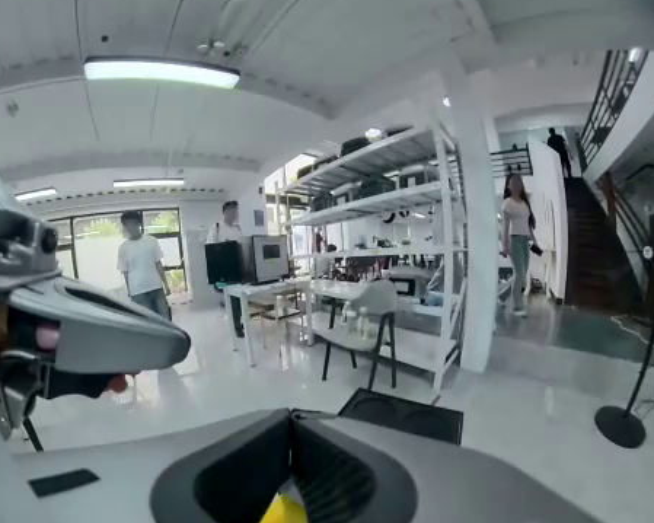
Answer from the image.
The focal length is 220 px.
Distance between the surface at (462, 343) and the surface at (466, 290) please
Approximately 0.47 m.
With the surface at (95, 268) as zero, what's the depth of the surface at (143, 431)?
That's about -2.46 m.
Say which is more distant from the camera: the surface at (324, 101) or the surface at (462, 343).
The surface at (324, 101) is the more distant one.
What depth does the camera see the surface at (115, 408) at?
Close to 1.06 m.
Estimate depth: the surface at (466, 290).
I'd estimate 1.71 m.
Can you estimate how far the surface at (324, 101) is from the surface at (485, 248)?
I'd say 2.38 m.
